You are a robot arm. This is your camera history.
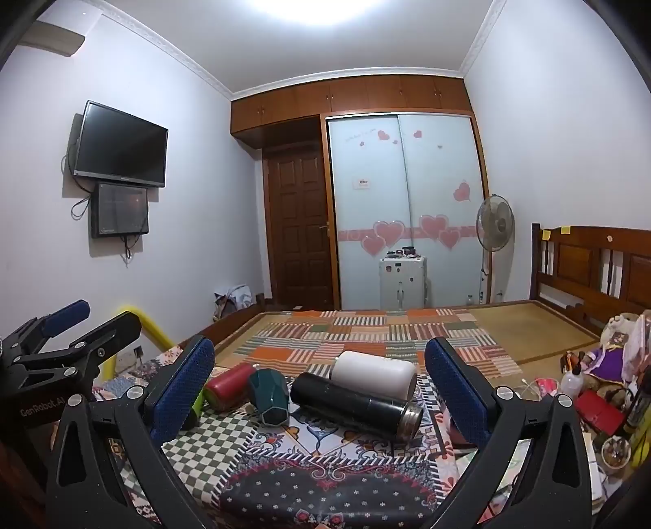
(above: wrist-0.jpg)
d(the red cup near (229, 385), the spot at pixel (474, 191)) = 247 cm
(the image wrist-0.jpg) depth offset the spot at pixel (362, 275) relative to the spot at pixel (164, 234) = 83 cm
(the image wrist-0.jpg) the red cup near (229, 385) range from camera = 40 cm
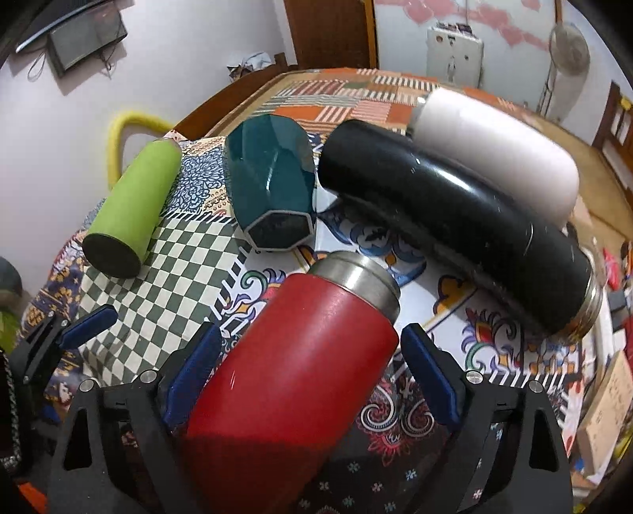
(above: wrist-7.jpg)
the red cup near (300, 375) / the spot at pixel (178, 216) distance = 22 cm
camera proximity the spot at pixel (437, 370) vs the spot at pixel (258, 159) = the spot at pixel (437, 370)
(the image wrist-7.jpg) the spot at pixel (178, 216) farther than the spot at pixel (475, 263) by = 11 cm
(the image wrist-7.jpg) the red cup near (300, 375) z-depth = 8 cm
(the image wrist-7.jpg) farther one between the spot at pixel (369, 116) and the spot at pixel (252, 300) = the spot at pixel (369, 116)
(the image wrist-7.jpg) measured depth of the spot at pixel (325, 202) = 20 cm
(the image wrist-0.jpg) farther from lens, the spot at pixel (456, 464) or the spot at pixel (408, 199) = the spot at pixel (408, 199)
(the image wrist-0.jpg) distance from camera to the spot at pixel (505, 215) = 149 cm
